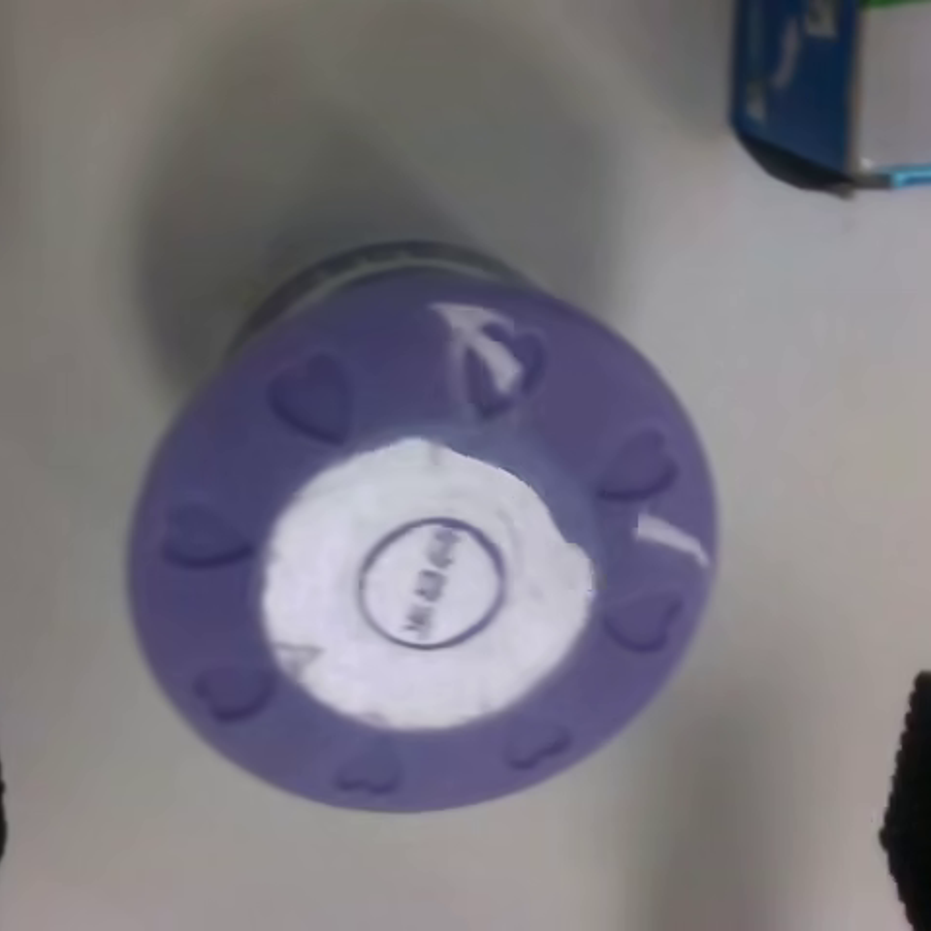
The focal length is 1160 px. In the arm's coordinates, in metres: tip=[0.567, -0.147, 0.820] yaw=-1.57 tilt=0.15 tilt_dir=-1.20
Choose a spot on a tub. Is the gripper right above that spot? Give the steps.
Tub: at (425, 584)
Spot straight below the gripper: (421, 640)
Gap right in the image ~ 0.000 m
Gap up in the image ~ 0.008 m
Image right, in the arm's axes = (cos(yaw), sin(yaw)) = (cos(-1.57), sin(-1.57)) = (0.001, -1.000)
Image up, in the arm's axes = (-sin(yaw), cos(yaw)) = (1.000, 0.001)
Move = gap right * image right + gap up * image up = 0.000 * (0.001, -1.000) + 0.008 * (1.000, 0.001) = (0.008, 0.000) m
Target = tip + move = (0.567, -0.147) + (0.008, 0.000) = (0.575, -0.147) m
Distance to move = sqrt(0.008**2 + 0.000**2) = 0.008 m
Lined up (within 0.02 m)? 0.008 < 0.02, so yes
